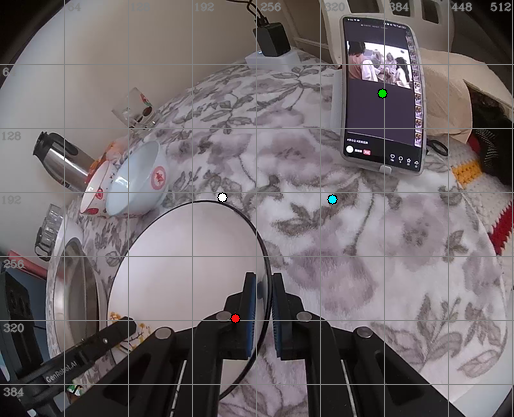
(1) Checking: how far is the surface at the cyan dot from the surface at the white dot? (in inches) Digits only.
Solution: 4.3
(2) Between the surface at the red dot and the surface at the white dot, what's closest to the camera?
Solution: surface at the red dot
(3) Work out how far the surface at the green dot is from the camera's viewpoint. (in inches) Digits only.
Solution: 4.5
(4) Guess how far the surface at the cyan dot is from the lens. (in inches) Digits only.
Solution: 6.1
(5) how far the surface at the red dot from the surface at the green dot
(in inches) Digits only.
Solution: 7.6
